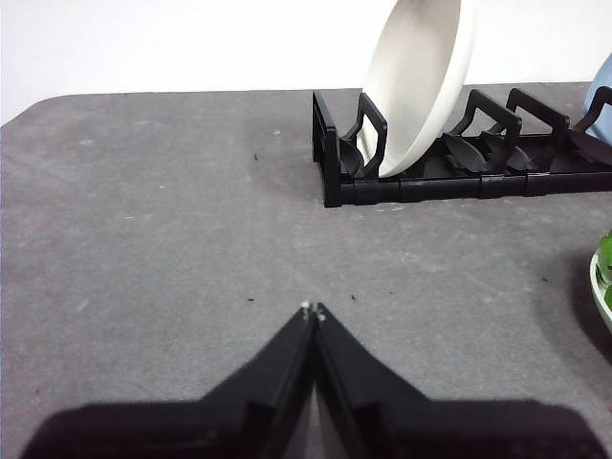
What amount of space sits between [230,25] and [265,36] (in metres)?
0.06

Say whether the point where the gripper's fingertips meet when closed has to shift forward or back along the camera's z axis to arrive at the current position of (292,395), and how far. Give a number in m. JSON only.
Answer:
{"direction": "back", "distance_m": 0.042}

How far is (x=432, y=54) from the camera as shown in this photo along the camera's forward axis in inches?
16.58

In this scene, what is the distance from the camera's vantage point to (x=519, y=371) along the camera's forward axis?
0.854 feet

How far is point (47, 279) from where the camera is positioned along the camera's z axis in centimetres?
32.4

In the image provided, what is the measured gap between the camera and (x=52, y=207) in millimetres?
409

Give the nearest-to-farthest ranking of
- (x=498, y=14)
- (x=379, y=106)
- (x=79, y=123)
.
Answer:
(x=379, y=106), (x=79, y=123), (x=498, y=14)

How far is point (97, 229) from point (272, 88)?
446 mm

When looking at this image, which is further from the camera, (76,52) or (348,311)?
(76,52)

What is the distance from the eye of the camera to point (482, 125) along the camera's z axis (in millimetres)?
565

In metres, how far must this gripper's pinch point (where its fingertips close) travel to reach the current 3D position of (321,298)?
0.18

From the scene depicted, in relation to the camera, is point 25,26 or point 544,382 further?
point 25,26

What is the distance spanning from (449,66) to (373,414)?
0.32 m

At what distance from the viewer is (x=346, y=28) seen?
69.8cm

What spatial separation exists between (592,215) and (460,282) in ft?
0.57

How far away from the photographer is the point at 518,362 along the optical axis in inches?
10.46

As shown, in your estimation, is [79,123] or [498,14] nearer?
[79,123]

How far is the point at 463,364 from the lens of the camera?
26.4cm

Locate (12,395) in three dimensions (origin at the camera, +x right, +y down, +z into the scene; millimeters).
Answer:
(-168, 93, 243)

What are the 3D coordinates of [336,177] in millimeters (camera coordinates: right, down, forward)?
(22, -50, 410)

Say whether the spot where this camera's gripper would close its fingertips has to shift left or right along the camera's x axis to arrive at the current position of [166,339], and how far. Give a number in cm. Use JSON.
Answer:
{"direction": "left", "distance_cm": 9.3}

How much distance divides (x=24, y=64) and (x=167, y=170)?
40.1 cm

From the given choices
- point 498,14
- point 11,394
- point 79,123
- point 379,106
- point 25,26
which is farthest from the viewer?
point 498,14

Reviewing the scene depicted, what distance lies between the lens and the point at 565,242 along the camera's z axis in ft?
1.22

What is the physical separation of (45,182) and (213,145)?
0.18 metres

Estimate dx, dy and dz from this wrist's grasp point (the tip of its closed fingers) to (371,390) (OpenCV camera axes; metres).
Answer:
(0.011, 0.003, -0.052)

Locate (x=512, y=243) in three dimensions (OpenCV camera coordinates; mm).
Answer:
(169, 11, 370)
